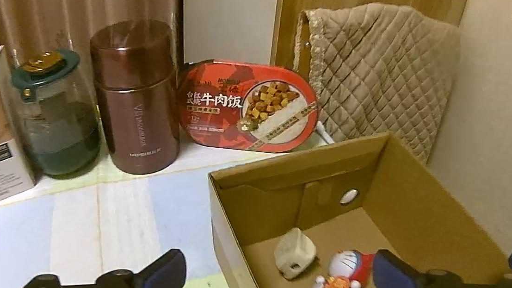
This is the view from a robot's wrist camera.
From which side of the photo should a sideways-moving cover start so that the brown flask stays visible longer than the green-lidded jar, left or right?
=> left
Counting the brown flask and the green-lidded jar, how many lie further left in the image than the green-lidded jar: one or none?
=> none
